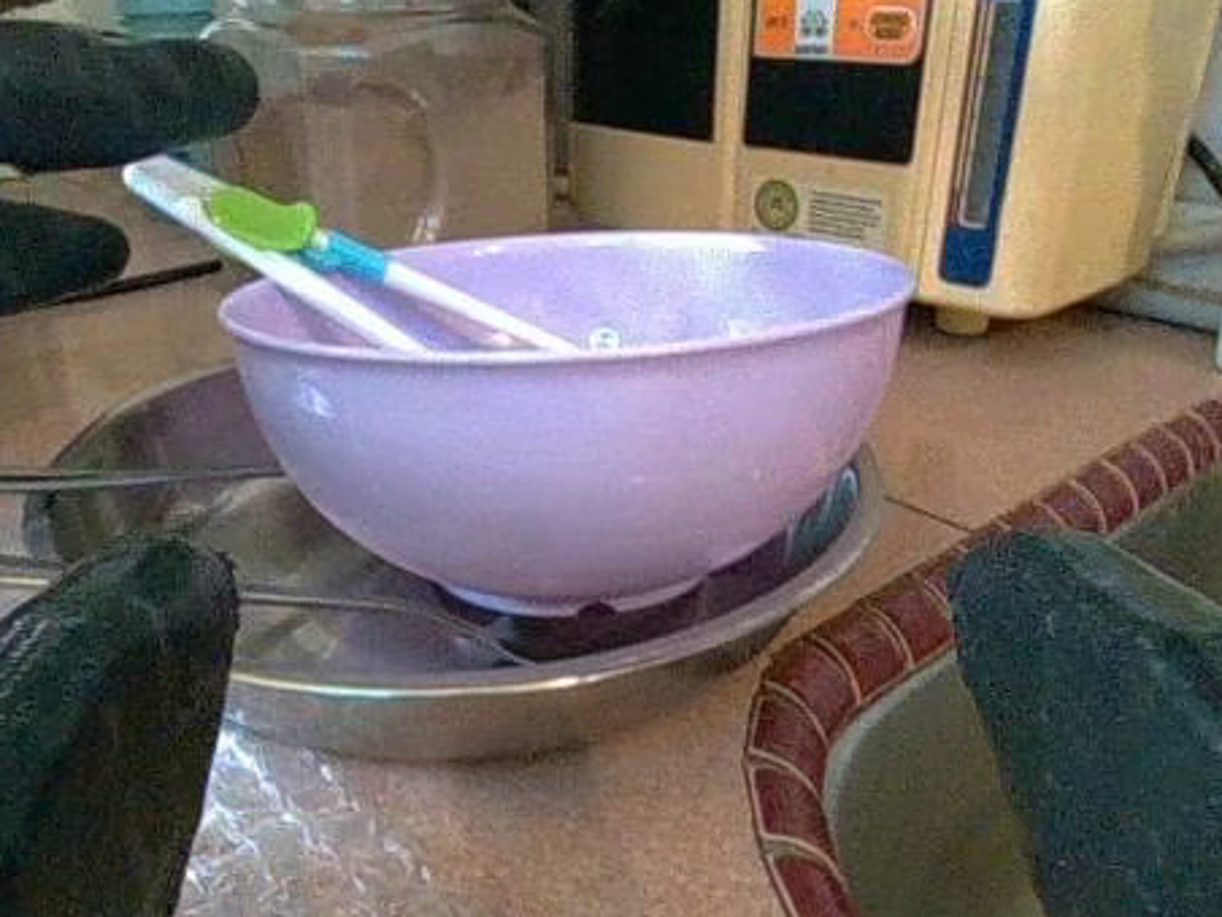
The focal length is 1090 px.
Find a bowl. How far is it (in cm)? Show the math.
Position in the image: (542, 482)
Opposite edges: (271, 447), (880, 399)
Apparent span = √((880 - 271)² + (447 - 399)²) = 611 px
True span ≈ 11.6 cm
Depth = focal length · true span / apparent span = 1090 · 11.6 / 611 = 20.7 cm
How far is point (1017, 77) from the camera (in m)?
0.336
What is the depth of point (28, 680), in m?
0.068
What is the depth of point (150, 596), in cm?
8.0
